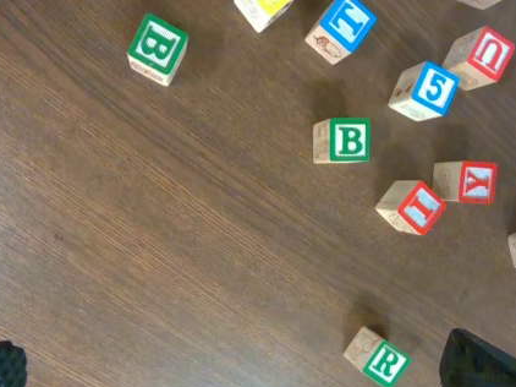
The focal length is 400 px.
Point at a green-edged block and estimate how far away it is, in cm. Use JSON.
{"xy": [388, 363], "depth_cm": 29.9}
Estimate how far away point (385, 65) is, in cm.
31.0
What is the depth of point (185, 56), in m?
0.288
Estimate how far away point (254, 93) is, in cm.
29.7
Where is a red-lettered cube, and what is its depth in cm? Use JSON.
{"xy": [481, 53], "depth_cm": 28.7}
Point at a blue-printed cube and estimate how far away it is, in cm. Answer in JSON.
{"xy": [426, 87], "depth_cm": 28.3}
